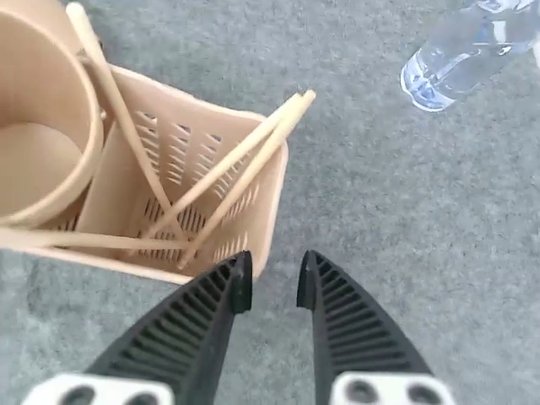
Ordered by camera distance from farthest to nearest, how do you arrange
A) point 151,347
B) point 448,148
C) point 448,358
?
point 448,148
point 448,358
point 151,347

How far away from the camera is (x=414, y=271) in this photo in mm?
335

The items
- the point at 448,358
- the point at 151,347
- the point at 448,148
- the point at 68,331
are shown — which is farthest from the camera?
the point at 448,148

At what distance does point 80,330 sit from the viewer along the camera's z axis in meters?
0.269

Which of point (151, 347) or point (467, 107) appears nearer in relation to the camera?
point (151, 347)

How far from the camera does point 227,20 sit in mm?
362

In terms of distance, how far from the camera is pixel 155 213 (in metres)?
0.285

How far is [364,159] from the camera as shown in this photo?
355 millimetres

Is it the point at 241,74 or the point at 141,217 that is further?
the point at 241,74

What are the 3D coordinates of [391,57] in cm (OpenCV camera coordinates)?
(11.7, -15.0, 39.3)

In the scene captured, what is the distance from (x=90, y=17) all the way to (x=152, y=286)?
0.789ft

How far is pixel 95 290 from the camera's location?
277 mm

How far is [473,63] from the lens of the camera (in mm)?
328

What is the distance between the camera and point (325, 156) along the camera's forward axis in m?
0.347

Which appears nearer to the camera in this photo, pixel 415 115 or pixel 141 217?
pixel 141 217

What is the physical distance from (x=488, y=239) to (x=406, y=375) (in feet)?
1.078

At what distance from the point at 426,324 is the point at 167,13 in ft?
1.179

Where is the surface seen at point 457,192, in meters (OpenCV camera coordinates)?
(0.173, -0.010, 0.368)

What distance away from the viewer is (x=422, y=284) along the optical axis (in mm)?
333

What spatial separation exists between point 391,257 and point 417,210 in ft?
0.175

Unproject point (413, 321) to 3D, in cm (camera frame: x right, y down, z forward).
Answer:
(11.4, 9.9, 32.2)

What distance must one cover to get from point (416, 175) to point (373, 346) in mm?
300

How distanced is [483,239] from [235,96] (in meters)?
0.266
